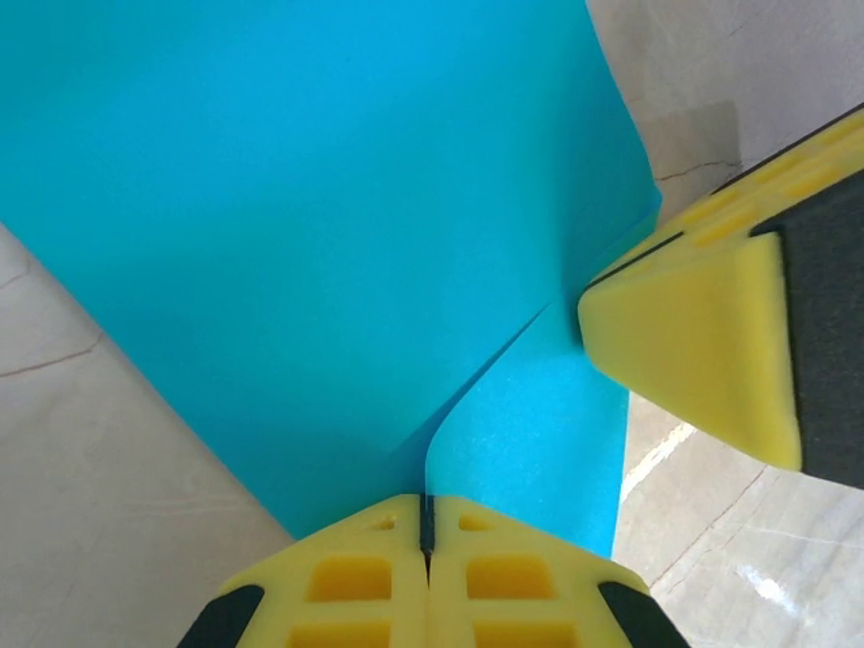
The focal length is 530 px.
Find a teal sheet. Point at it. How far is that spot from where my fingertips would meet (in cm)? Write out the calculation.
Where the fingertips would meet: at (428, 526), depth ≈ 9.3 cm
Teal sheet: at (313, 205), depth ≈ 8.0 cm
Ahead = object depth − fingertip depth = 8.0 − 9.3 = -1.3 cm
Right of the fingertips ≈ -1.8 cm
Down from the fingertips ≈ -5.3 cm
Distance = √(ahead² + right² + down²) = √((-1.3)² + (-1.8)² + (-5.3)²) = 5.7 cm
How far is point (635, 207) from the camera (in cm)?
10.7
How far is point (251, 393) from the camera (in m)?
0.080
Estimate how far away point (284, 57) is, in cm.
7.6
